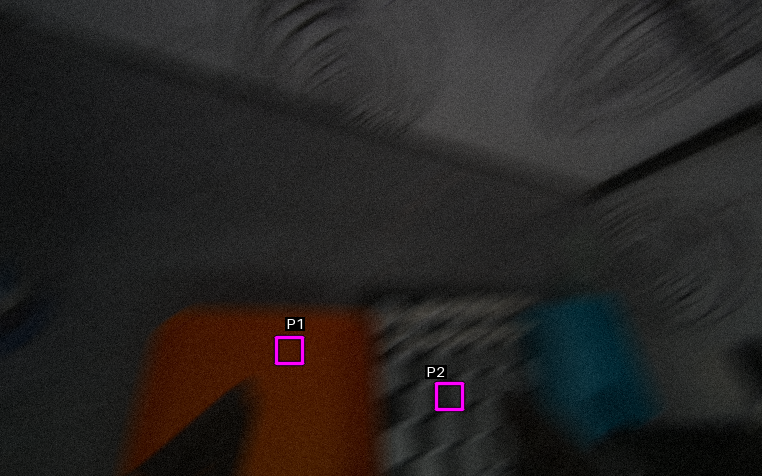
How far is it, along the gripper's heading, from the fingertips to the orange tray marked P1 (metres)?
0.146 metres
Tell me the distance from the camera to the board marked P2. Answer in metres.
0.331 metres
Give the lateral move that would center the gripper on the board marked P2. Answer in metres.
0.091 metres right
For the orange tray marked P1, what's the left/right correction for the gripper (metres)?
0.093 metres left
